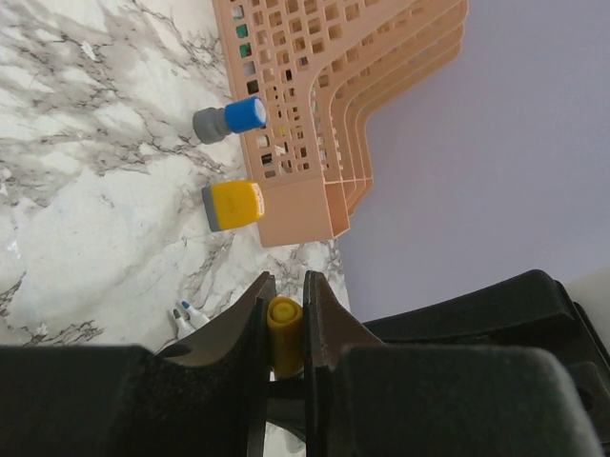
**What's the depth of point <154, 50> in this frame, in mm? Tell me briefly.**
Its depth is about 312 millimeters.

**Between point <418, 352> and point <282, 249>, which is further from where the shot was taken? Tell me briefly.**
Point <282, 249>, it's more distant.

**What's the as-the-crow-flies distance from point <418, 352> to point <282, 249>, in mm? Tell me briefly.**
Roughly 464 millimeters in a straight line.

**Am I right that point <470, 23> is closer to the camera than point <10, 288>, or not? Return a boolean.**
False

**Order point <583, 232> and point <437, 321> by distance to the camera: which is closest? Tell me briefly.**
Point <437, 321> is closer to the camera.

